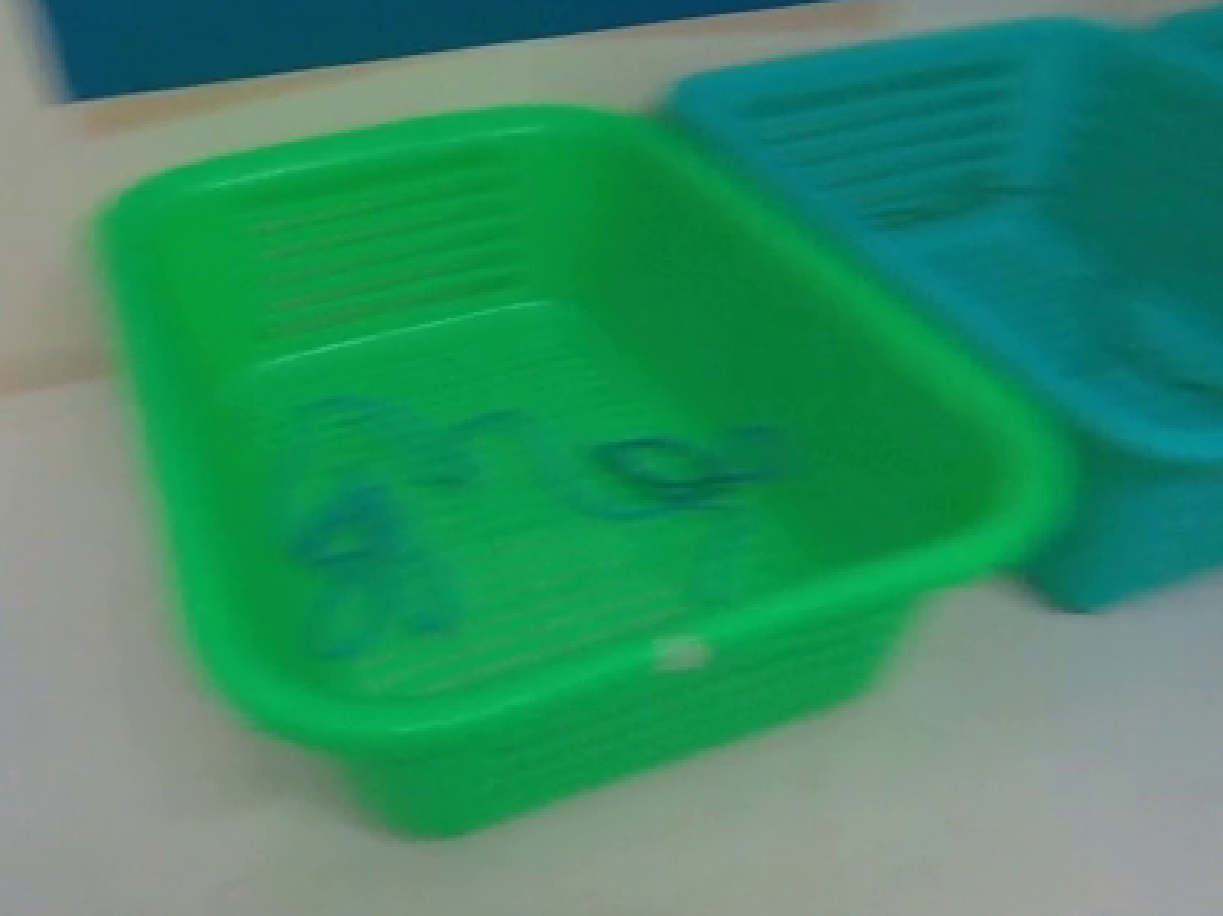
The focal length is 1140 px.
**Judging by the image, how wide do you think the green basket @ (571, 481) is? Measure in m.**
Approx. 0.260 m.

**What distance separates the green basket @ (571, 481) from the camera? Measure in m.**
Approx. 0.486 m.

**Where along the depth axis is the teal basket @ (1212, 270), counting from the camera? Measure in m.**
Approx. 0.549 m.

